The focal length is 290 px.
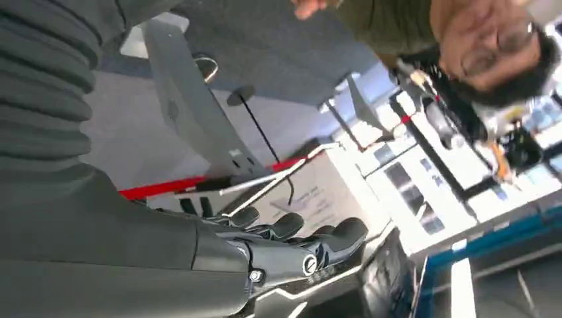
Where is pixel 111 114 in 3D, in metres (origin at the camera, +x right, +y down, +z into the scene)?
(-1.155, -0.312, 1.926)

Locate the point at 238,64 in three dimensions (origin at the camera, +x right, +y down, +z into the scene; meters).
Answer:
(-0.337, -0.750, 2.223)

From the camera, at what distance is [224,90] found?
95.57 inches

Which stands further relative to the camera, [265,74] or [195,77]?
[265,74]

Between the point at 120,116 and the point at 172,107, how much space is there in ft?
2.98

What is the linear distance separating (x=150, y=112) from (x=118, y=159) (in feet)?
2.00

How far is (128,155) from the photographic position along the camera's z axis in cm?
245.8

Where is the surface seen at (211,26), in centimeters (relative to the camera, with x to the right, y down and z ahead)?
(-42.8, -82.6, 174.6)

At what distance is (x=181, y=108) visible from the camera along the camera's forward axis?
1.30 meters

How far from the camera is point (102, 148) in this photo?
217.1cm

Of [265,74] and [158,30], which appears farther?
[265,74]

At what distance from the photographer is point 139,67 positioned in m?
1.72

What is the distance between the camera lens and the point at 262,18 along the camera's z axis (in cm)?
193.2

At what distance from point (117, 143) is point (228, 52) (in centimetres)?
112.2

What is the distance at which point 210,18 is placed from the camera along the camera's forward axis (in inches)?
66.79

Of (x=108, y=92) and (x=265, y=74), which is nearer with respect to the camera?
(x=108, y=92)

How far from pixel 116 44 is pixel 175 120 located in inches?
23.20

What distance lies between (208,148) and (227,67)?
44.67 inches

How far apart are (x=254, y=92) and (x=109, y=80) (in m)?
1.30

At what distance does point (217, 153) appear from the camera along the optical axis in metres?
1.24

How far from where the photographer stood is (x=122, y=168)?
259.0 cm
